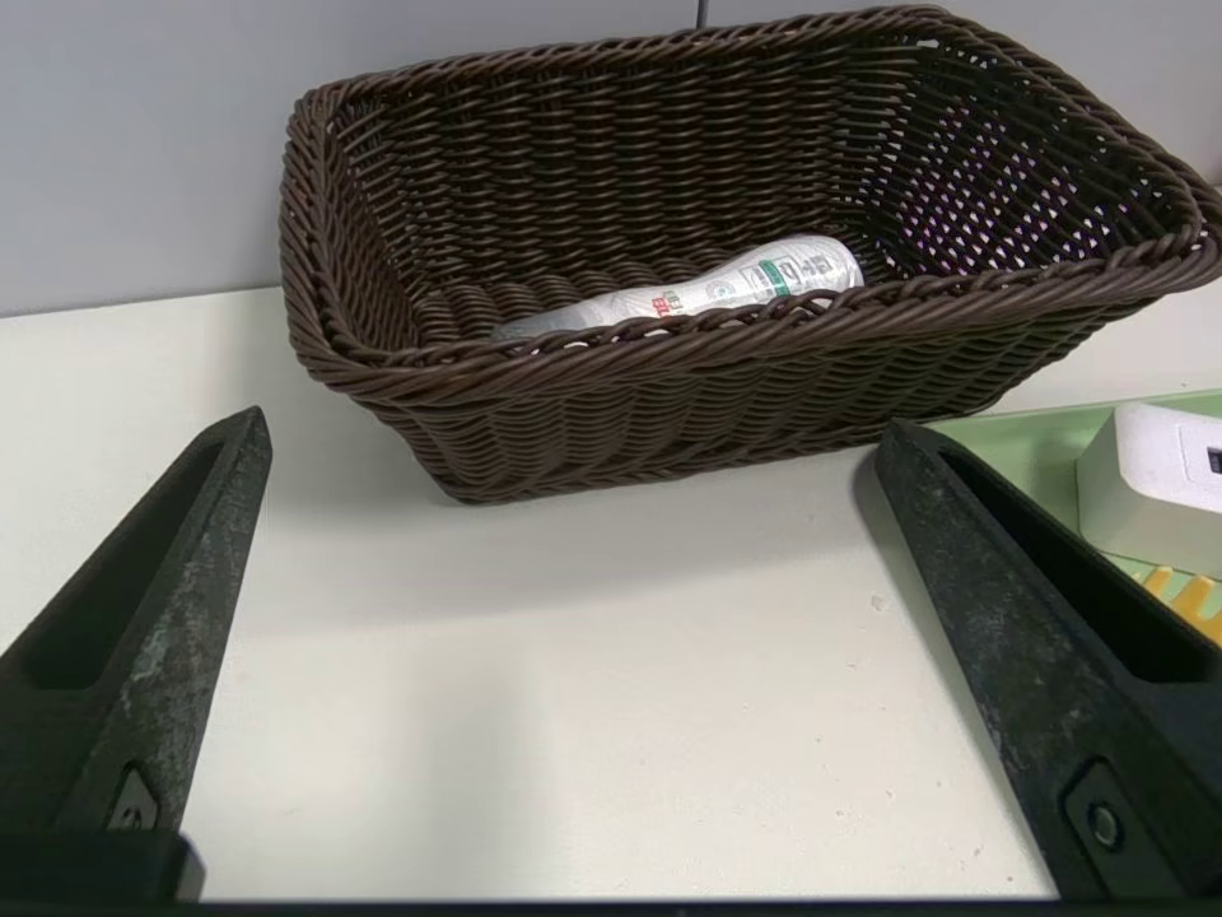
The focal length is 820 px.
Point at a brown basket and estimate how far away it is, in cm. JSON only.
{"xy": [713, 369], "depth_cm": 24.6}
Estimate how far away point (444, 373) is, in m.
0.231
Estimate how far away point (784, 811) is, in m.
0.236
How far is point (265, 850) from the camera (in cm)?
24.0
